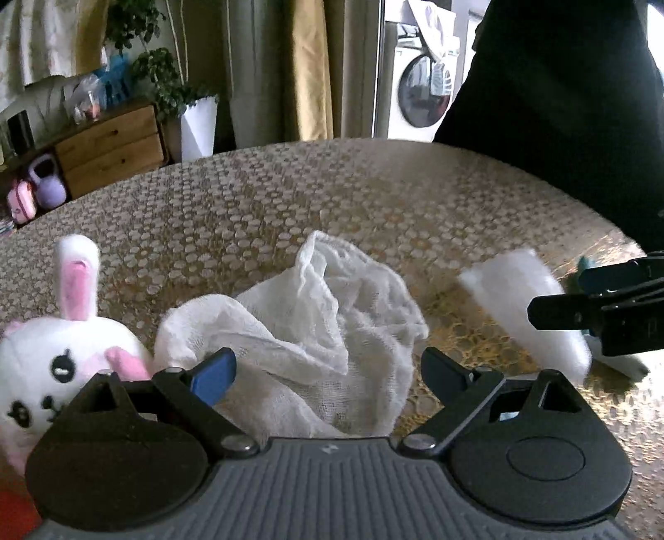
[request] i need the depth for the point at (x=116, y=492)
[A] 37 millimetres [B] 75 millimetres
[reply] A
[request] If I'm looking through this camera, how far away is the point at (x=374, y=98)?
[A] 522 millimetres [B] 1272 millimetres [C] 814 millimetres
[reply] B
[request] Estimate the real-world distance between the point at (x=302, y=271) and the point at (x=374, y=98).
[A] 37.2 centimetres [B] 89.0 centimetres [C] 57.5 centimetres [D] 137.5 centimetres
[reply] D
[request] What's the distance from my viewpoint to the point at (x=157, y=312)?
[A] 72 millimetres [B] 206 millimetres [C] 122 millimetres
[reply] B
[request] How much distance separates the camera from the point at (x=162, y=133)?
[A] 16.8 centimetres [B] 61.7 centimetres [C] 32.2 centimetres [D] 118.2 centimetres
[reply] D
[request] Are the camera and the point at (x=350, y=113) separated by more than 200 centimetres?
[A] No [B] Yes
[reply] A
